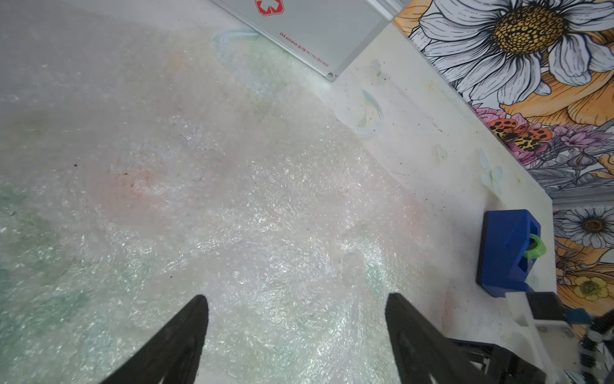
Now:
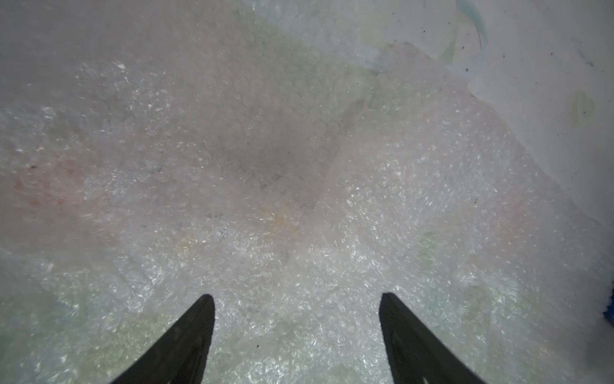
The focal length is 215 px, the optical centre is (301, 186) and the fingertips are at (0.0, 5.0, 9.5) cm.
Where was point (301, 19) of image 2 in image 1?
[282, 99]
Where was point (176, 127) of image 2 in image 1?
[211, 154]
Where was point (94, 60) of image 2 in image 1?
[171, 115]
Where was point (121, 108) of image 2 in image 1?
[182, 142]
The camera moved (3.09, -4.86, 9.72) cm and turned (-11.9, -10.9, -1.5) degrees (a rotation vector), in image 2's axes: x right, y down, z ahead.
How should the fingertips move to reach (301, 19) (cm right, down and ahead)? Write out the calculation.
Same point in image 1: (282, 99)
Lens distortion: small
With the camera's turn undone = (282, 99) rotated by (11.9, 10.9, 1.5) degrees = (327, 41)
Shift in x = 327 - 301 = 26 px
Pixels from centre = 327 - 301 = 26 px
Depth = (focal length * move right - pixels from centre * move ahead) / shift = (215 * 3.09 - 26 * 9.72) / 26 = (664.35 - 252.72) / 26 = 411.63 / 26 = 15.8 cm
Right of the camera: about 0.0 cm
Down from the camera: about -11.5 cm
From the fingertips = (right, down, depth) - fingertips = (0.0, -11.5, 15.8) - (0.0, 5.0, 9.5) = (0.0, -16.5, 6.3) cm
If I closed now, would that point be between the fingertips? no
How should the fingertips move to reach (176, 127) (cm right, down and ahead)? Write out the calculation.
Same point in image 1: (211, 154)
Lens distortion: small
With the camera's turn undone = (211, 154) rotated by (11.9, 10.9, 1.5) degrees = (254, 108)
Shift in x = 254 - 176 = 78 px
Pixels from centre = 254 - 301 = -47 px
Depth = (focal length * move right - pixels from centre * move ahead) / shift = (215 * 3.09 - (-47) * 9.72) / 78 = (664.35 - (-456.84)) / 78 = 1121.19 / 78 = 14.4 cm
Right of the camera: about -8.4 cm
Down from the camera: about -3.7 cm
From the fingertips = (right, down, depth) - fingertips = (-8.4, -3.7, 14.4) - (0.0, 5.0, 9.5) = (-8.4, -8.7, 4.9) cm
If I closed now, would that point be between the fingertips? no
